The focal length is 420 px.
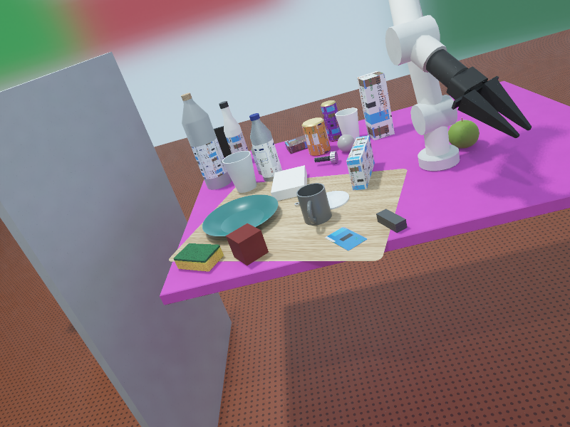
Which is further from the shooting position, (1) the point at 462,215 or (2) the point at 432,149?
(2) the point at 432,149

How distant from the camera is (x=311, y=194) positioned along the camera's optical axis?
1055 mm

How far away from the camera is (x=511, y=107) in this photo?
30.22 inches

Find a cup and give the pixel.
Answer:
[241,171]

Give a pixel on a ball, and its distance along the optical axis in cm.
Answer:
[345, 143], 134.0 cm

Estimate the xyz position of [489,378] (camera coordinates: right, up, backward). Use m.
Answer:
(0.700, -0.566, -1.456)

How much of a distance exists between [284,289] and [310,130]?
106.3cm

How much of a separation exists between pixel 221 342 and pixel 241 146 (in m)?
0.891

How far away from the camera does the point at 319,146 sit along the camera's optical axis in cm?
139.6

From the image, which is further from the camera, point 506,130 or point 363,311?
point 363,311

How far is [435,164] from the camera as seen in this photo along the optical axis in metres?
1.080

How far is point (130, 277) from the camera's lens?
122.8 cm

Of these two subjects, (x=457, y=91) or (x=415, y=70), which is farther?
(x=415, y=70)

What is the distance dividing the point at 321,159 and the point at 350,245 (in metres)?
0.482

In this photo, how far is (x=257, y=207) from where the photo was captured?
1.183 m

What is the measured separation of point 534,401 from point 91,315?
4.399ft

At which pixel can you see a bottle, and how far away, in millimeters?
(232, 130), 1469 millimeters

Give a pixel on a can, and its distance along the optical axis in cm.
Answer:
[316, 136], 138.1 cm

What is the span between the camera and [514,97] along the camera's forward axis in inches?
54.91

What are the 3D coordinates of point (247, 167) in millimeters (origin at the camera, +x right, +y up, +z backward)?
(-113, 139, -1280)

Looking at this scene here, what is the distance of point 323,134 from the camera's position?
4.547ft
